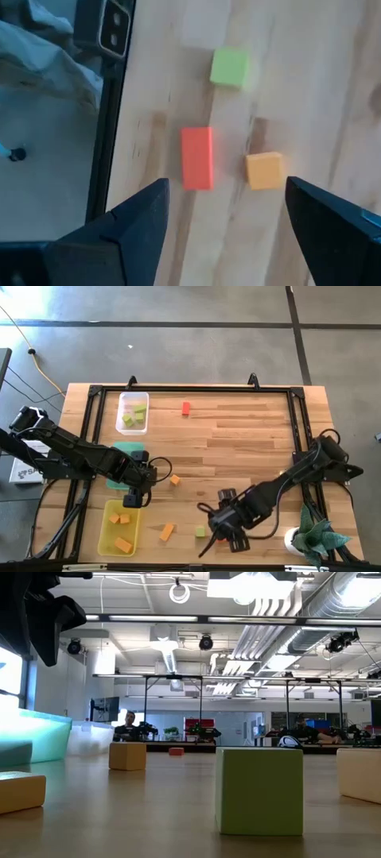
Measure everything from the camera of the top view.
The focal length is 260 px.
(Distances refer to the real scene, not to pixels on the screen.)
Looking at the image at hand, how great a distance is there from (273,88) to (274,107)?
1.9cm

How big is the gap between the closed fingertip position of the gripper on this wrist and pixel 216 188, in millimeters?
160

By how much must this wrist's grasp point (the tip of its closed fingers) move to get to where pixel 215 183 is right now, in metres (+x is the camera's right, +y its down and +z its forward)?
(0.009, 0.024, 0.157)

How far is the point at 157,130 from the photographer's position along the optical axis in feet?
0.888

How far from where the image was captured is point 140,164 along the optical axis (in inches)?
10.93

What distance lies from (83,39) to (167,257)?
229 millimetres

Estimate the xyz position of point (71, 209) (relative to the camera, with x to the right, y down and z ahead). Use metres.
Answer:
(-0.555, 0.309, 1.229)

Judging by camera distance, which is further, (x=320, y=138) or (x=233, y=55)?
(x=320, y=138)

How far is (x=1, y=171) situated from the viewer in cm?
128.4

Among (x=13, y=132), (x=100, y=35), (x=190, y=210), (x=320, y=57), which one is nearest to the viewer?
(x=100, y=35)

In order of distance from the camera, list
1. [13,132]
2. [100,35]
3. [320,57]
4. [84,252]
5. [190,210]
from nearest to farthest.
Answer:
1. [84,252]
2. [100,35]
3. [320,57]
4. [190,210]
5. [13,132]

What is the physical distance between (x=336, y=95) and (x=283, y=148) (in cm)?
7.0

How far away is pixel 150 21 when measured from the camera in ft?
0.857

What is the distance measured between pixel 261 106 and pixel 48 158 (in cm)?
121.5

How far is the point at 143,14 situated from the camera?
0.262 m

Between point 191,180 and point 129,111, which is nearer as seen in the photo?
point 191,180

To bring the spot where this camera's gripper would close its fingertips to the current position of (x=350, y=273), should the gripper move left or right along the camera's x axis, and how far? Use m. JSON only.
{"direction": "right", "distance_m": 0.024}

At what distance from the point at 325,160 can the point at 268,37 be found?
0.432ft

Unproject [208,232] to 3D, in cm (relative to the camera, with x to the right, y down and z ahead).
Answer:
(1.9, 9.5, 27.2)

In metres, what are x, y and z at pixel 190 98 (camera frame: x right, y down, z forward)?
(0.001, -0.045, 0.262)

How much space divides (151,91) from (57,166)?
1120mm

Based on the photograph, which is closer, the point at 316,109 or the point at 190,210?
the point at 316,109

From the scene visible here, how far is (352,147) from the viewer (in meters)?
0.239

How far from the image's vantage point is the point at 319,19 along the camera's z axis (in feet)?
0.767

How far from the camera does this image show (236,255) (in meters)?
0.269

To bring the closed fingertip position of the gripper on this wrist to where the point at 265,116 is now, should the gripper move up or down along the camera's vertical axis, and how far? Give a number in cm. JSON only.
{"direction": "up", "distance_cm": 4.5}

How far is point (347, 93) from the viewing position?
236mm
